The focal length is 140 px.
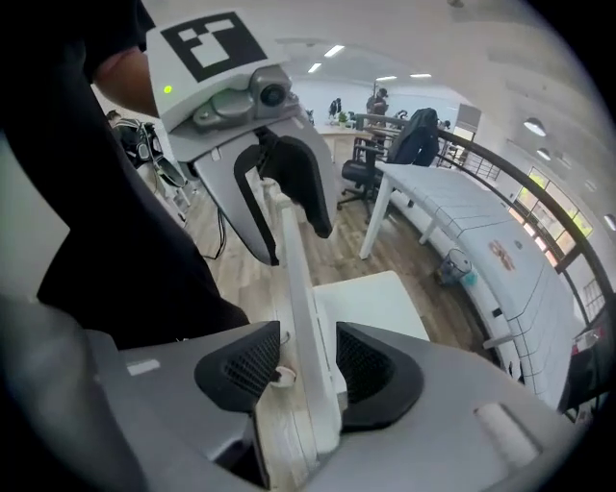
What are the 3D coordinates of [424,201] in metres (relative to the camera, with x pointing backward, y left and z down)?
(-0.446, -0.437, -0.179)

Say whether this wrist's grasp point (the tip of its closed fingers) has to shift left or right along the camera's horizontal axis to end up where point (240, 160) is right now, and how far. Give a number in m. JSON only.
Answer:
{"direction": "left", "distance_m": 0.050}

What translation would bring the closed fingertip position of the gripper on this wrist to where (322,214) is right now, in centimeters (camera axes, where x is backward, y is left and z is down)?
(-2.3, -2.0, -8.4)

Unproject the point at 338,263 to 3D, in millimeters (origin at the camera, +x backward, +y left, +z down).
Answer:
(-1106, -231, 116)

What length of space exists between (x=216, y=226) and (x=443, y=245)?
237.8 centimetres

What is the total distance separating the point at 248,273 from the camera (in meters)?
1.089

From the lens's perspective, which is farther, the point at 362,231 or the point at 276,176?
the point at 362,231

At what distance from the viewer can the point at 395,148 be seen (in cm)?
100.2

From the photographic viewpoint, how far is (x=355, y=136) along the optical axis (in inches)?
57.91

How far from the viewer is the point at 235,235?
4.399ft

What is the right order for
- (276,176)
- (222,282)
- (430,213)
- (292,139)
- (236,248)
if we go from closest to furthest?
1. (292,139)
2. (276,176)
3. (430,213)
4. (222,282)
5. (236,248)

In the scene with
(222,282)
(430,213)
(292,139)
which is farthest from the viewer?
(222,282)

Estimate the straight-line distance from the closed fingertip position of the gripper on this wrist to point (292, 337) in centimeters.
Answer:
87.2

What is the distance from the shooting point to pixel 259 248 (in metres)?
0.121

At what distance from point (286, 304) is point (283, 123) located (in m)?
0.977

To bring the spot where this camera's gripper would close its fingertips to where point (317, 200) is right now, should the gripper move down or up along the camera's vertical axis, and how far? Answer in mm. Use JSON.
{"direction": "up", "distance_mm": 97}

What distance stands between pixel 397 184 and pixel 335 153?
2.584 m

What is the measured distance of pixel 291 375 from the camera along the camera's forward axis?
25.88 inches

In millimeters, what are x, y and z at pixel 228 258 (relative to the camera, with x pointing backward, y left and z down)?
(-1180, 698, 80)

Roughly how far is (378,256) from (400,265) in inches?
8.03

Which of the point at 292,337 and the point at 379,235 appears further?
the point at 379,235

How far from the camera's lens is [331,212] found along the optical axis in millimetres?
131

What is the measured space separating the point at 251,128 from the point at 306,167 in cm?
6.1

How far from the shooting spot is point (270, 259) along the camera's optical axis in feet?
0.411

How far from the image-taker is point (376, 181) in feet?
3.973

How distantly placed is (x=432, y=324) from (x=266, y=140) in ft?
4.226

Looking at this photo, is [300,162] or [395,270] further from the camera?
[395,270]
